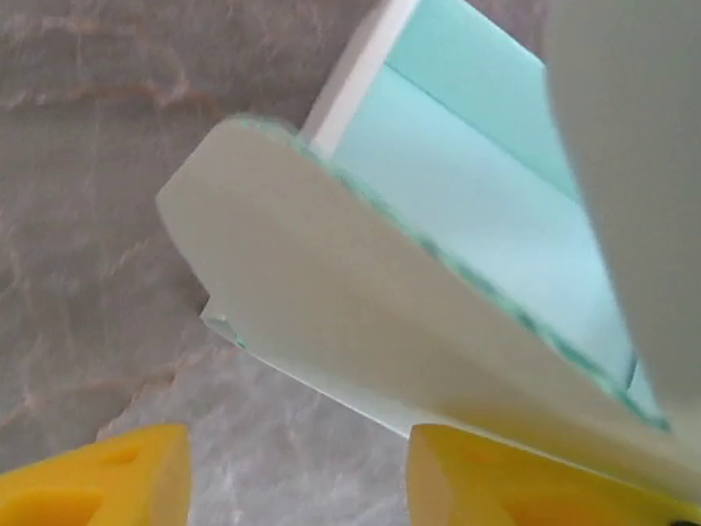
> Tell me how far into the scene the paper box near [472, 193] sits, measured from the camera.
approx. 21.1 cm
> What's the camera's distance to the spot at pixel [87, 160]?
approx. 16.1 cm
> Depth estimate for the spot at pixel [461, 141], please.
approx. 21.0 cm
